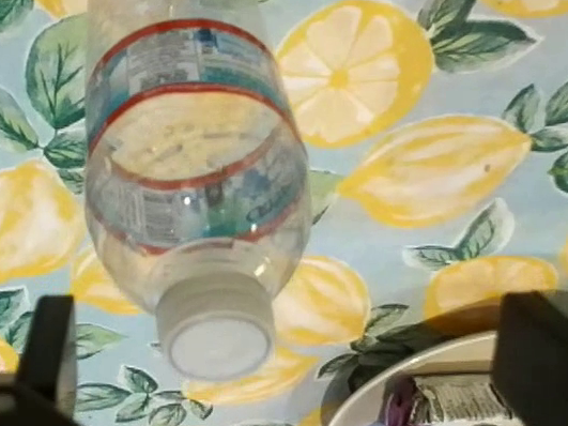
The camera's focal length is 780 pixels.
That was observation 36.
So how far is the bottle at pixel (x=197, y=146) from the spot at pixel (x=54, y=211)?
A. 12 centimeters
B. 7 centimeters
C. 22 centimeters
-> C
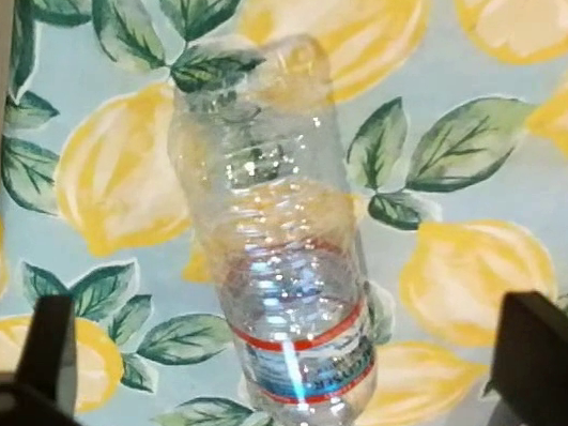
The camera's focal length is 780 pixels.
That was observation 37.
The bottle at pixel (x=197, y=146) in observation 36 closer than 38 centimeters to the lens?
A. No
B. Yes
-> B
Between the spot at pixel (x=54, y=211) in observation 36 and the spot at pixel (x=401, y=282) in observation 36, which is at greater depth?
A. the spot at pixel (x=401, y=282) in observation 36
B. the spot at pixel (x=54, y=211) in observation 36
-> A
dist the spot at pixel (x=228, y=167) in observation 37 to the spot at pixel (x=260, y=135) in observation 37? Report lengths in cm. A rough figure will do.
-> 2 centimeters.
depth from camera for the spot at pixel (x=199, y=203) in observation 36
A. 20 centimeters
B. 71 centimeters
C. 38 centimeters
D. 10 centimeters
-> A
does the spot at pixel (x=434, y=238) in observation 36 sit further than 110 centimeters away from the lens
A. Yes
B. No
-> B
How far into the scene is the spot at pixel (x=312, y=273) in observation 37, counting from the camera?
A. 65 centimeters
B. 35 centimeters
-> B
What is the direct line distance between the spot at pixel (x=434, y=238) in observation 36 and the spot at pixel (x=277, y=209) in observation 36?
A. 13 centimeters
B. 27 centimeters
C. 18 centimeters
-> B
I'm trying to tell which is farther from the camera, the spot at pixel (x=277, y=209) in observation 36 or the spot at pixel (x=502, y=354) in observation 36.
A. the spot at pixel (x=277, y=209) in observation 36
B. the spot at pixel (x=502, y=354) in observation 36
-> A
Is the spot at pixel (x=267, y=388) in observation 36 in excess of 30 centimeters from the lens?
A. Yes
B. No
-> A
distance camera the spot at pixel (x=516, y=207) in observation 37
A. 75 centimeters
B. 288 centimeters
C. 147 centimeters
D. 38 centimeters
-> D
